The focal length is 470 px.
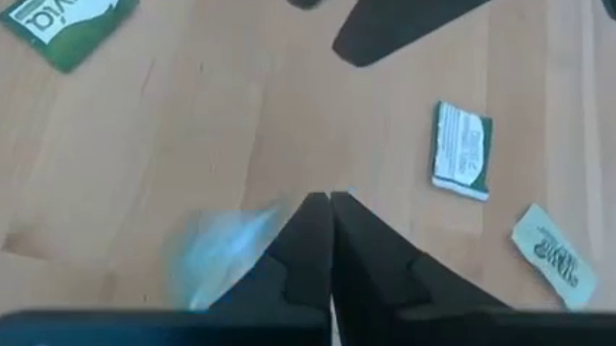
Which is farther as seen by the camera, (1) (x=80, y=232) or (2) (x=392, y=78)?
(2) (x=392, y=78)

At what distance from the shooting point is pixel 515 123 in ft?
1.009

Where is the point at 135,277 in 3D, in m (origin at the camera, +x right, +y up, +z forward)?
(-0.076, -0.046, 0.204)

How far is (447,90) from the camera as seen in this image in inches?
11.53

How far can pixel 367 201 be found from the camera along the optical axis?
0.840 ft

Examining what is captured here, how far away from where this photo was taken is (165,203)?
0.216m

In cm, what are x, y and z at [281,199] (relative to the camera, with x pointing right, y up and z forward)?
(-1.4, -1.3, 23.8)

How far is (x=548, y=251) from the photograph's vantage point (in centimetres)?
29.4

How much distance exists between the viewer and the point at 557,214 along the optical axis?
30.3 cm

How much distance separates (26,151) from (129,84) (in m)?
0.055

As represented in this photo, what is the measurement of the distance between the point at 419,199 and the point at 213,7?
0.506 ft

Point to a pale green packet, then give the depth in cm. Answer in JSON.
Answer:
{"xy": [219, 245], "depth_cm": 22.1}

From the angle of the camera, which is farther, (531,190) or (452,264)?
(531,190)

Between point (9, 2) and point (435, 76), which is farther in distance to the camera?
point (435, 76)

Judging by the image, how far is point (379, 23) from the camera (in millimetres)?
94

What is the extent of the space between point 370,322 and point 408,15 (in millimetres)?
57

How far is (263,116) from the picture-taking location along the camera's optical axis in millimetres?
243

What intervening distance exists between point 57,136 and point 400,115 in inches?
7.17
